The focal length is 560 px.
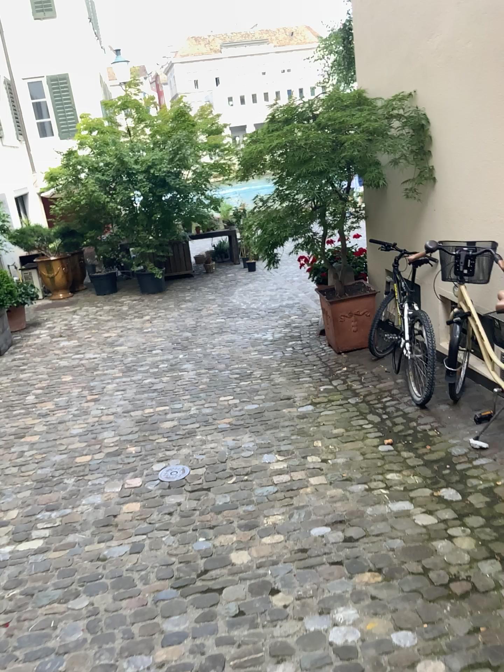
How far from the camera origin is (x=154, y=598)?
2330mm

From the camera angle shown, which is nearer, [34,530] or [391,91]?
[34,530]

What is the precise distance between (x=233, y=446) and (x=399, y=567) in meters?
1.53

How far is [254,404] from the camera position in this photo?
4.39 metres

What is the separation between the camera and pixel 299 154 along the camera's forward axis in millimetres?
4426

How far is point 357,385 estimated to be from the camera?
4504 millimetres

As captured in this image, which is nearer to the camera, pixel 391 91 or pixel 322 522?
pixel 322 522

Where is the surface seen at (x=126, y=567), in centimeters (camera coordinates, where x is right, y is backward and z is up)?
(-57, -256, -109)

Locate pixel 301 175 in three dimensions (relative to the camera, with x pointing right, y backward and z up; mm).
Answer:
(409, -4488, 1223)

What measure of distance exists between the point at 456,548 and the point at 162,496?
5.11 ft

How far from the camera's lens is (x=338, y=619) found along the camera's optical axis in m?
2.11

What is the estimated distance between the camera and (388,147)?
13.9 feet

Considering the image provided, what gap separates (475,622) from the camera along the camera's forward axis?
2.03m

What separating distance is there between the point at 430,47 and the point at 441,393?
2.43 meters

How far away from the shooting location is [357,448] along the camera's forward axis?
3.46 m

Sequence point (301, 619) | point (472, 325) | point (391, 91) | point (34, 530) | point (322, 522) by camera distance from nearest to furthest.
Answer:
1. point (301, 619)
2. point (322, 522)
3. point (34, 530)
4. point (472, 325)
5. point (391, 91)

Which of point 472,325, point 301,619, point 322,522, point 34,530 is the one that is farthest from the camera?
point 472,325

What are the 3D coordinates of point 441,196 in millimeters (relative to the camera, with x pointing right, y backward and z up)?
(1400, -4125, 970)

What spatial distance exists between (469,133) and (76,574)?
11.1 ft

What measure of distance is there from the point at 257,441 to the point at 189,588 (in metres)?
1.43

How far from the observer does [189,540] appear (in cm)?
270

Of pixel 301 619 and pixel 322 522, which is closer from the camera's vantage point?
pixel 301 619

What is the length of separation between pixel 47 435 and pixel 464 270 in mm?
3131
